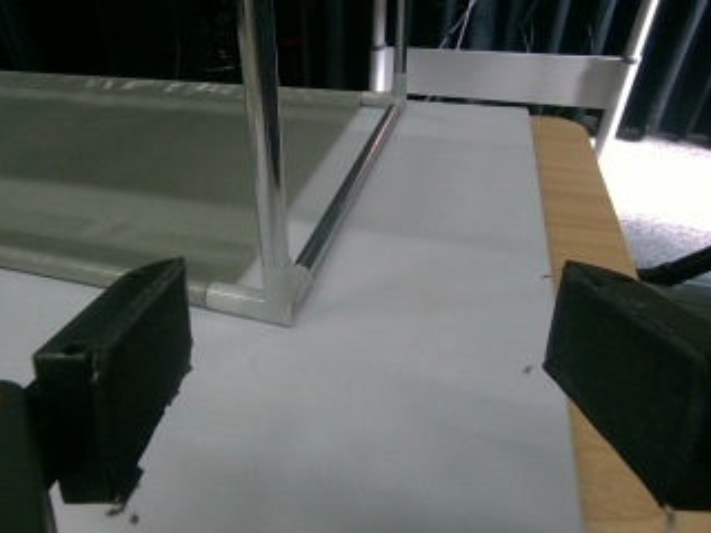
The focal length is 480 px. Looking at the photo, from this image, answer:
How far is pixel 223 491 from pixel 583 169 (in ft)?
0.934

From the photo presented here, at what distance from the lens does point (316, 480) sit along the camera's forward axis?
0.136 metres

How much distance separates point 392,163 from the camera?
12.20 inches

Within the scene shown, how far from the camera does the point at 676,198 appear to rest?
1497 millimetres

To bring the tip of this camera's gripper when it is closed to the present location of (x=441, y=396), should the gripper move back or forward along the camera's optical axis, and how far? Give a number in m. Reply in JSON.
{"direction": "forward", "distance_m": 0.049}

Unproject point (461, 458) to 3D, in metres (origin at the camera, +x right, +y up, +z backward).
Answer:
(0.031, -0.056, -0.144)

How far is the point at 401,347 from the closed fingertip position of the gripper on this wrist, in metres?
0.072

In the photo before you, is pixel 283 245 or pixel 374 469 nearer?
pixel 374 469

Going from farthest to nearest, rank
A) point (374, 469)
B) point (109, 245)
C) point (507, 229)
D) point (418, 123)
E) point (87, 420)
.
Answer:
1. point (418, 123)
2. point (507, 229)
3. point (109, 245)
4. point (374, 469)
5. point (87, 420)

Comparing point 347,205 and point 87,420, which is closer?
point 87,420

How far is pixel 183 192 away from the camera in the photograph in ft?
0.888

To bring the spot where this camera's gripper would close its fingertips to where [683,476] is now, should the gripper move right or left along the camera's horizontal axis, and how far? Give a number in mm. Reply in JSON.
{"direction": "right", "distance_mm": 45}

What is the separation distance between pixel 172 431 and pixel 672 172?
1885 mm

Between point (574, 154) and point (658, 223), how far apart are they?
1.251 metres

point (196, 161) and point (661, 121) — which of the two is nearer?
point (196, 161)

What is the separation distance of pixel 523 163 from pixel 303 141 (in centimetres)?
14.5

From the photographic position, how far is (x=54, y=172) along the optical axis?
29.0cm

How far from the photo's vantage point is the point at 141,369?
0.072 meters

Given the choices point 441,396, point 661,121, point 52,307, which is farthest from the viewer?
point 661,121

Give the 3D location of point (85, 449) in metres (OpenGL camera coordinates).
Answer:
(-0.036, -0.025, -0.062)

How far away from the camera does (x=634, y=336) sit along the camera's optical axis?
0.079 m

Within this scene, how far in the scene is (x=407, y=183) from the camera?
0.287 metres

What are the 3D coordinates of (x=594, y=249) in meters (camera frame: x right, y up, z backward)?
(0.115, 0.008, -0.241)

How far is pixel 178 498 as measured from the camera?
0.426ft

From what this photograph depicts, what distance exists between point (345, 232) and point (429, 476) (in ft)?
0.433

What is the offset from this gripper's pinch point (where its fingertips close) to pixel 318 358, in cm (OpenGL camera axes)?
(-1.4, -2.7, -6.1)

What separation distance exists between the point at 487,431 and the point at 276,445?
0.065 m
